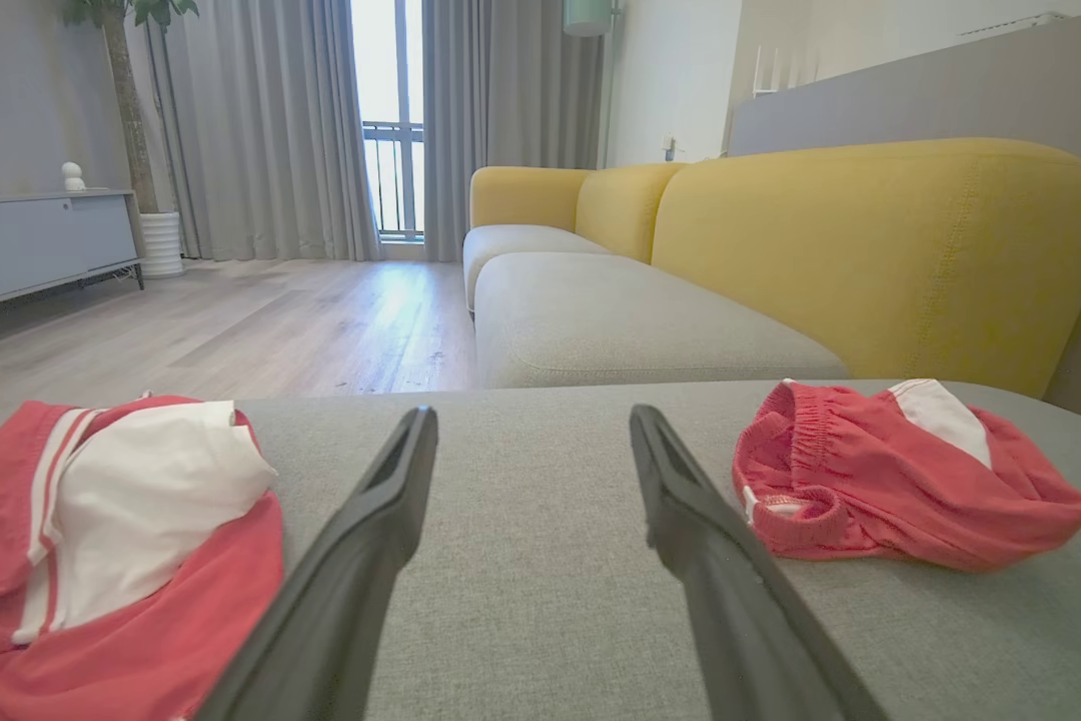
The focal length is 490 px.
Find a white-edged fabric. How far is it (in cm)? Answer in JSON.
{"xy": [933, 409], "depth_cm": 29.4}
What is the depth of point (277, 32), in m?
3.10
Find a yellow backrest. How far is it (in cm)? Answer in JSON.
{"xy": [911, 248], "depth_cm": 70.6}
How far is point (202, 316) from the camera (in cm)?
208.5
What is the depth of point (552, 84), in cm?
339.5
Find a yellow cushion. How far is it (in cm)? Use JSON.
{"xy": [622, 191], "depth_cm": 199.1}
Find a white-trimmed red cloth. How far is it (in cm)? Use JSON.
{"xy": [893, 474], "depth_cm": 26.4}
